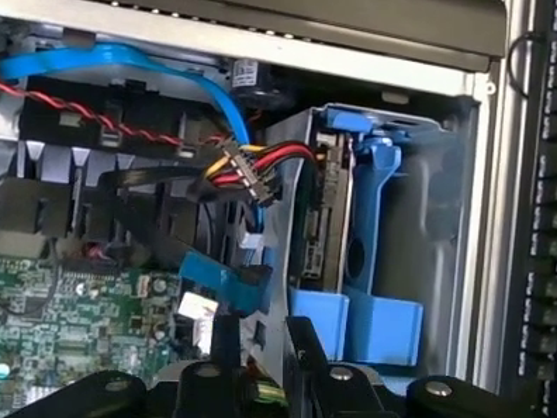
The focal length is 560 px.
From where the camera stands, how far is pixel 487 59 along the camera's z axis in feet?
0.764

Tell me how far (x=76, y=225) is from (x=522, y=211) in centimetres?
33.3

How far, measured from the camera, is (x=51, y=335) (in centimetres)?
32.3

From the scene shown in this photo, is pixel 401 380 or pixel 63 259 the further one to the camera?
pixel 63 259

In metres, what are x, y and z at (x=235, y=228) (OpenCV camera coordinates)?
(-0.023, 0.010, 0.290)

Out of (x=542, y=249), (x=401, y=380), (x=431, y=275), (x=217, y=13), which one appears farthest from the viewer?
(x=542, y=249)

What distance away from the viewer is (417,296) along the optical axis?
10.42 inches

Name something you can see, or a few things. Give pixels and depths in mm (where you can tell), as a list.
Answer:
- disk (322, 206): 224 mm
- flat blue cable (224, 285)

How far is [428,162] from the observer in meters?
0.274

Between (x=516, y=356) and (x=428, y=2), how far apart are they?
0.298m

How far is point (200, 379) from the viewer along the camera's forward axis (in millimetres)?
106

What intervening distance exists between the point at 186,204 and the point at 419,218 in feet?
0.372

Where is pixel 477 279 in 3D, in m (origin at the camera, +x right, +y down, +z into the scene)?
(0.080, 0.028, 0.235)

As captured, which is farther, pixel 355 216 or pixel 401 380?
pixel 355 216

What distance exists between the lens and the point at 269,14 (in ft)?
0.668

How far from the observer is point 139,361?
1.115 ft

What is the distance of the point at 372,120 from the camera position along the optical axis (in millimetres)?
243
